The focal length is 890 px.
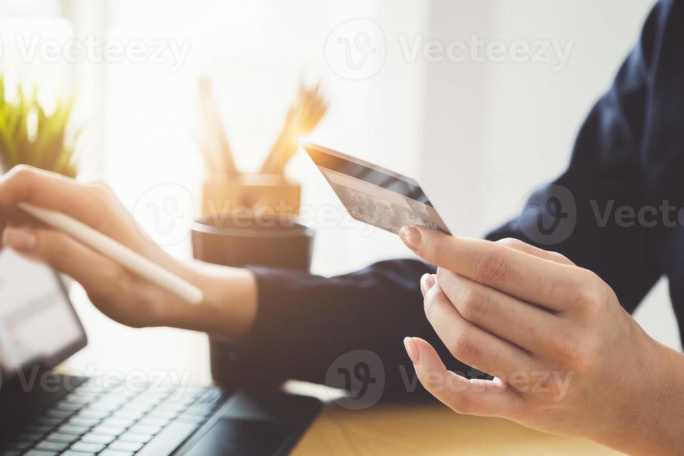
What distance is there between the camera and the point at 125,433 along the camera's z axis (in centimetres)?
67

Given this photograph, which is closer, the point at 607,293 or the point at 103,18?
the point at 607,293

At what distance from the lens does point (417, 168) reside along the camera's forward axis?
2.04m

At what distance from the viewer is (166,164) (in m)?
1.80

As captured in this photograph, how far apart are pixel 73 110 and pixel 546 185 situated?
1.66ft

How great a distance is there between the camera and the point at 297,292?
793 millimetres

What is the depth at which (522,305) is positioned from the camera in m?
0.48

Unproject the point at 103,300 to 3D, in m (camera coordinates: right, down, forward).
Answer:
(-0.19, 0.06, 0.75)

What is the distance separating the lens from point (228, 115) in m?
1.90

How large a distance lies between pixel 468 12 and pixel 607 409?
1.62 meters

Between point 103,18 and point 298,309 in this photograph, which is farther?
point 103,18

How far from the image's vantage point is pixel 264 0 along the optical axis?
1.87 m

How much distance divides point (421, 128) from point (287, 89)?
330 millimetres

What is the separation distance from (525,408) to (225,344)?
0.37 m

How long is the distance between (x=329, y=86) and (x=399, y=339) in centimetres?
115

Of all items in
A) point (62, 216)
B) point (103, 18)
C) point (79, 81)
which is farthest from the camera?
point (103, 18)

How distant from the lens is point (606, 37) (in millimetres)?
1684

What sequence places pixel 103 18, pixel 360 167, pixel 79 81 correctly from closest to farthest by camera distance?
pixel 360 167
pixel 79 81
pixel 103 18

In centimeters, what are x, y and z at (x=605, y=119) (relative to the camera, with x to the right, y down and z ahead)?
(29, -12, 98)

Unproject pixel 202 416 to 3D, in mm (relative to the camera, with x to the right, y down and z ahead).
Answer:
(-109, 149, 713)

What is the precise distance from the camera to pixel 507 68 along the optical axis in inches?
76.2

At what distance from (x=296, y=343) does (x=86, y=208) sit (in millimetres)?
208

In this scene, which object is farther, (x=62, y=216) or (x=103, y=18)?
(x=103, y=18)
